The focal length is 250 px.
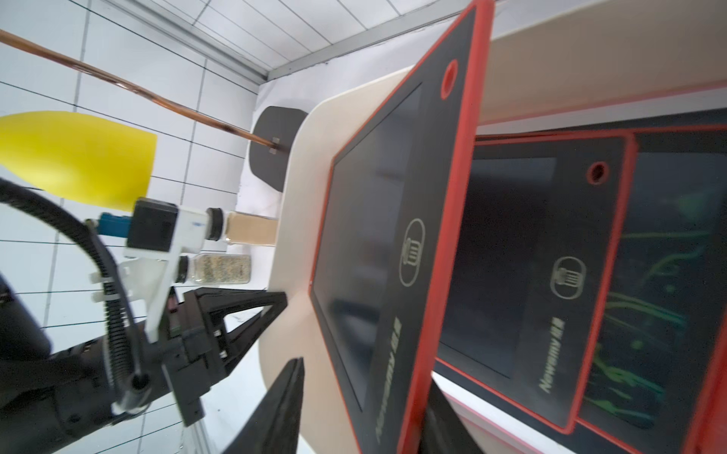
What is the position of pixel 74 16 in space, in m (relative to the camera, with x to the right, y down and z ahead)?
(-0.443, -0.312, 0.402)

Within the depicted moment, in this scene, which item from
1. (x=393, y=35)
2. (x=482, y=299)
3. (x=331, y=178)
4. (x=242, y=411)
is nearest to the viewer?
(x=482, y=299)

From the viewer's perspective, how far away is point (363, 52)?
0.334 m

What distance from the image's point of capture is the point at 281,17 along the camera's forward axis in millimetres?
373

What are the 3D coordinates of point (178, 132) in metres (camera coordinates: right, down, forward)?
(-0.358, -0.178, 0.517)

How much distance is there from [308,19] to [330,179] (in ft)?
0.807

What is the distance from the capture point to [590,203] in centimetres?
13.2

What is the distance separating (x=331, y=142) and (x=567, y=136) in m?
0.190

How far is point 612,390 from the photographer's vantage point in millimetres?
124

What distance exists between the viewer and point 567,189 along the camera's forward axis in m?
0.139

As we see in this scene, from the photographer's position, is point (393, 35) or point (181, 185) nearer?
point (393, 35)

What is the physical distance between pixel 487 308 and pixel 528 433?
2.96 inches

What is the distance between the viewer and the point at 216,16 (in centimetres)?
42.2

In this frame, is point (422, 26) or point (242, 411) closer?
point (422, 26)

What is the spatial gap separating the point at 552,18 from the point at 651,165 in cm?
8.1

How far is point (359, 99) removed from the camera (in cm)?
22.4

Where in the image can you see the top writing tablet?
(392, 197)

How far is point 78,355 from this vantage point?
0.172 m
